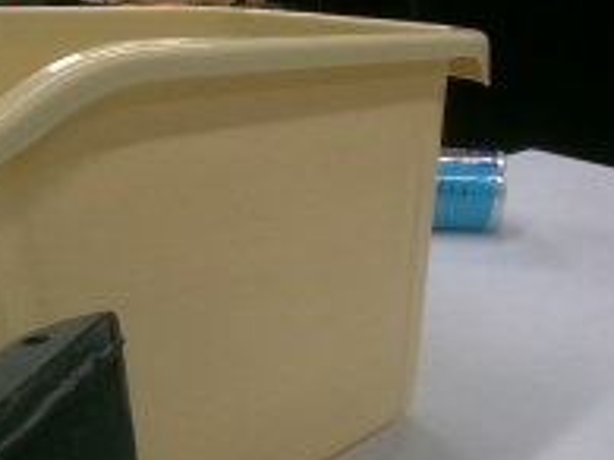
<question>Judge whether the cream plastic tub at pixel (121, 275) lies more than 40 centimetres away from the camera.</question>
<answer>Nope</answer>
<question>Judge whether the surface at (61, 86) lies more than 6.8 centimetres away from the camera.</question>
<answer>Yep</answer>
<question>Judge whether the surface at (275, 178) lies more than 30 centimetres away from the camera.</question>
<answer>Nope</answer>
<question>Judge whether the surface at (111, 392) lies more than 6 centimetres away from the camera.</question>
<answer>Yep</answer>
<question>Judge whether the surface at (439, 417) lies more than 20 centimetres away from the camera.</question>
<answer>Yep</answer>
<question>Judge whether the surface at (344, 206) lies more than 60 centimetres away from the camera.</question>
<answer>Nope</answer>
